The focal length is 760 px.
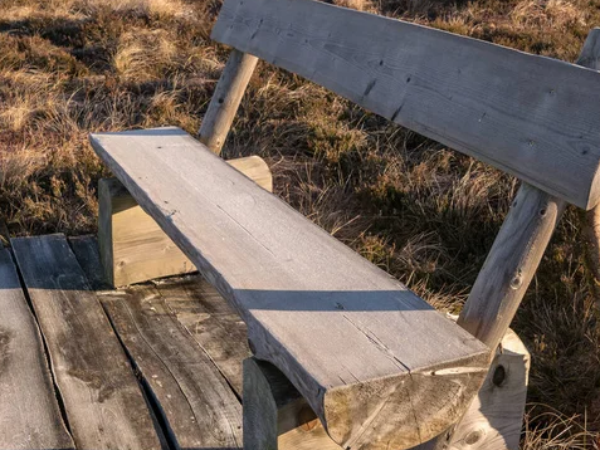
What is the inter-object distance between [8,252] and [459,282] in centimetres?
215

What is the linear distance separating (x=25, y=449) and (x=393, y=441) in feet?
4.04

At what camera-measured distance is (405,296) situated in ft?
6.67

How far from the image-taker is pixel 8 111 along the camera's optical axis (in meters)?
6.08

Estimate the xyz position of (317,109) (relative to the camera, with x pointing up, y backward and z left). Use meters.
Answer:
(0.89, -5.85, -0.14)

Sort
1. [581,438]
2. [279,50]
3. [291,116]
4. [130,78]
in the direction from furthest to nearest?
[130,78], [291,116], [279,50], [581,438]

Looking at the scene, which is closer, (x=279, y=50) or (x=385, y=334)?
(x=385, y=334)

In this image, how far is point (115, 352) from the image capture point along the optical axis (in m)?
2.88

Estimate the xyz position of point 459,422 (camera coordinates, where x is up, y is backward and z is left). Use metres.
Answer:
(-0.51, -1.97, -0.41)

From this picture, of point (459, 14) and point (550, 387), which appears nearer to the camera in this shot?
point (550, 387)

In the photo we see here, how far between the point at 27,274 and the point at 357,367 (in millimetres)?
2204

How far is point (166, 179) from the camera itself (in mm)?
2897

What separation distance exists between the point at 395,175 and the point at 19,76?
4326 mm

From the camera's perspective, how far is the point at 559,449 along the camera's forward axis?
258 centimetres

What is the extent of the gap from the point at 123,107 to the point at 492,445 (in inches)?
188

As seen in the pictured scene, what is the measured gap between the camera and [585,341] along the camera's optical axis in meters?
3.06

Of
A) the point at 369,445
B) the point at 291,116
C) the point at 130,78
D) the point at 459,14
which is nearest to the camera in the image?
the point at 369,445

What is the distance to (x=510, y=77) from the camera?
6.82ft

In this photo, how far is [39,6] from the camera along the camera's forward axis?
35.0ft

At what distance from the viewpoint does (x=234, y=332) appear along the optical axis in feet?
10.0

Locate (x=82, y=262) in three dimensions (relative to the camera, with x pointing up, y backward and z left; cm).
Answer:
(-18, -364, 103)

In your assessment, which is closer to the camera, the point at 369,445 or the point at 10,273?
the point at 369,445

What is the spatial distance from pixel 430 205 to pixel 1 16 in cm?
769
